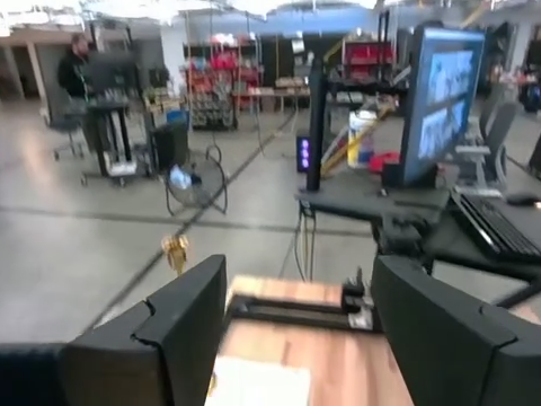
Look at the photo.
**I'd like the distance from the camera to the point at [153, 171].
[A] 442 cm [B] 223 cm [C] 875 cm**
[A]

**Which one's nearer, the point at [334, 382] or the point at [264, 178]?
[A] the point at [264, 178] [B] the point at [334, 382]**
[B]

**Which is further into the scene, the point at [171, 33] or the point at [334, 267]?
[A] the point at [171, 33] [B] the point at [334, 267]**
[A]

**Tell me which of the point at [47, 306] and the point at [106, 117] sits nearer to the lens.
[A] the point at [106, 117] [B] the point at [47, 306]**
[B]

